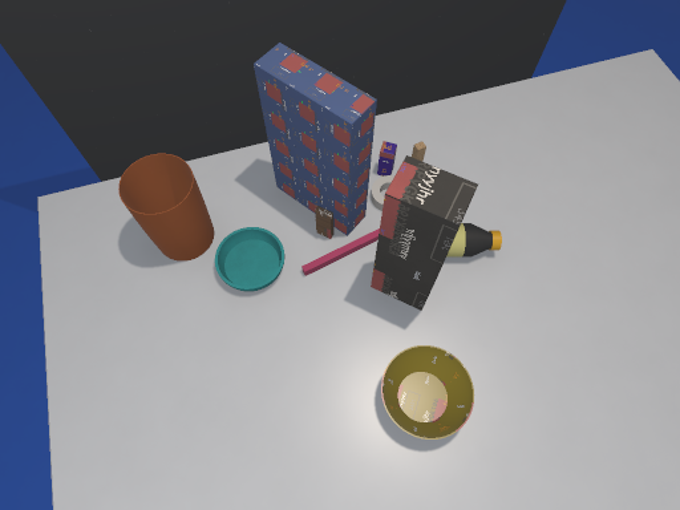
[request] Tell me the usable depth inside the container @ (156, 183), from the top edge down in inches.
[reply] approx. 5 inches
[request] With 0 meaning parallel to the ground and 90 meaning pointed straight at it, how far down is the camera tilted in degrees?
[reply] approx. 63 degrees
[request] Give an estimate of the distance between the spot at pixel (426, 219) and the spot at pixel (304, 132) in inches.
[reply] approx. 8 inches
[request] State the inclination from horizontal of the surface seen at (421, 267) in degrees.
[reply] approx. 90 degrees
